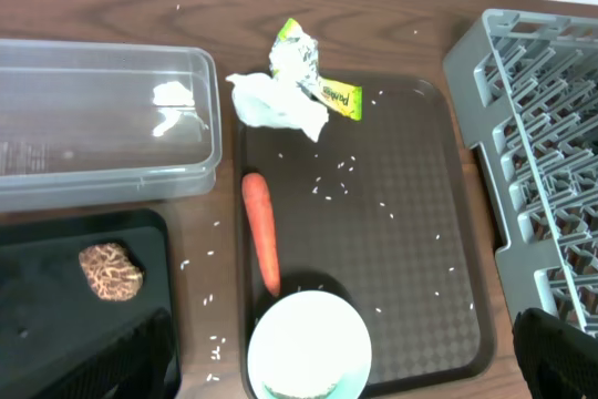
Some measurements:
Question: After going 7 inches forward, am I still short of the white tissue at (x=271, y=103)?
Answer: Yes.

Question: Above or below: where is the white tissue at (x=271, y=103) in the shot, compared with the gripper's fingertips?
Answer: Above.

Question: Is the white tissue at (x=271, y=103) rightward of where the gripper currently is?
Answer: No.

